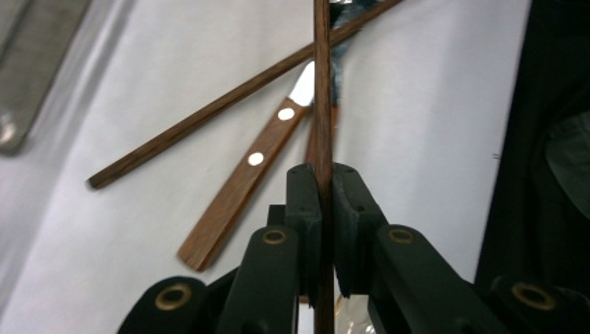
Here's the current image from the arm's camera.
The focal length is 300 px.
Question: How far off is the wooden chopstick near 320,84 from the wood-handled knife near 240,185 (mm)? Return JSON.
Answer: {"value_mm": 67}

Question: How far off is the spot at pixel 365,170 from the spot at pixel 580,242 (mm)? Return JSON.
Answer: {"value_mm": 170}

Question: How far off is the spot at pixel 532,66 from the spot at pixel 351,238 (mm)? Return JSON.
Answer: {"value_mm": 232}

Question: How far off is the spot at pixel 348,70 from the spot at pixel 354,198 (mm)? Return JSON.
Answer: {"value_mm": 106}

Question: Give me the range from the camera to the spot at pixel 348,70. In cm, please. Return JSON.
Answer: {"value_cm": 16.7}

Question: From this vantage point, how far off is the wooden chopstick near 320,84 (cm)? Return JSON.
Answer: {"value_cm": 10.5}

